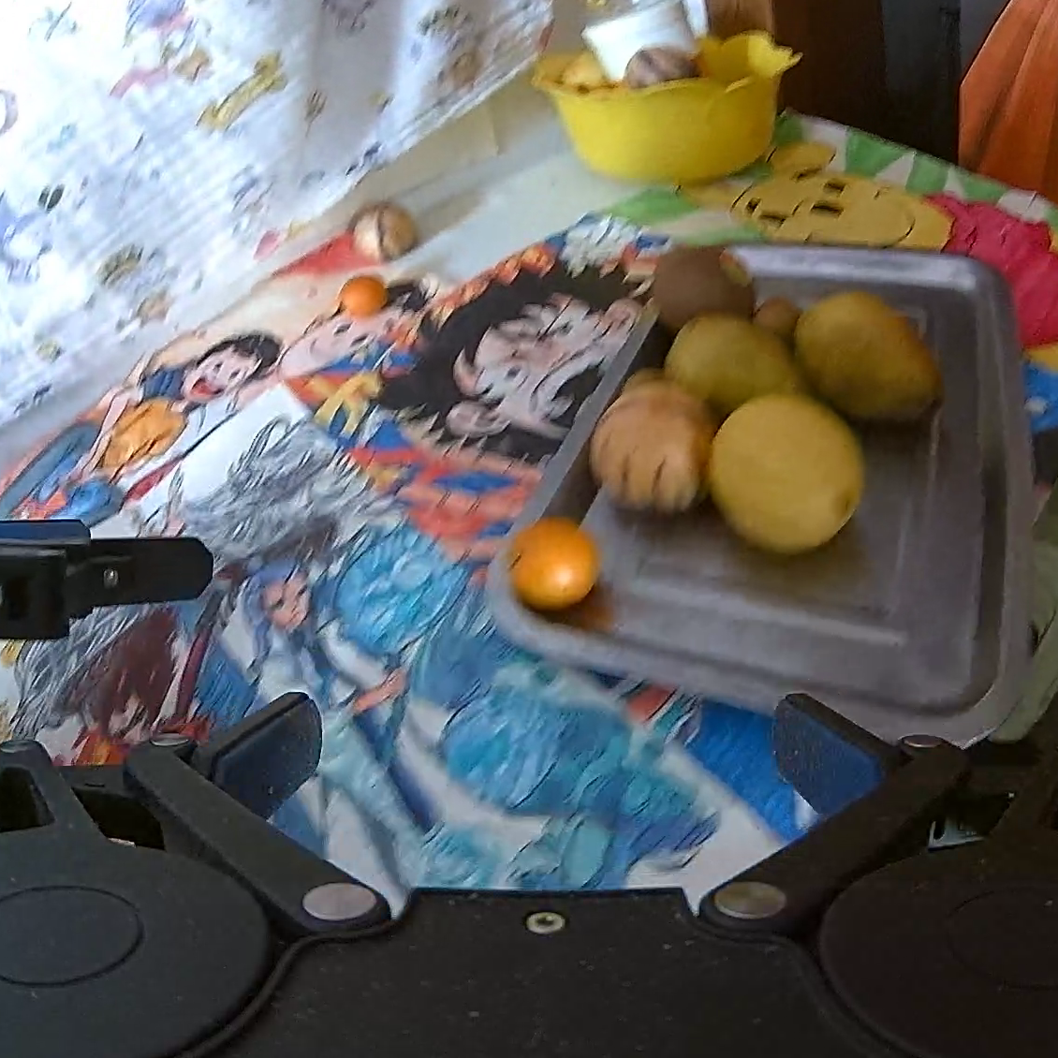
Prompt: Tell me the width of the small orange near (551, 559) in the real world. Use cm.
Response: 3.5

Prompt: Report the point-to-point distance between the metal tray near (900, 623) and the yellow bowl near (707, 128). Use cm.
Response: 38.7

Prompt: Need depth of the metal tray near (900, 623) from the camera. Use cm.
Response: 23.2

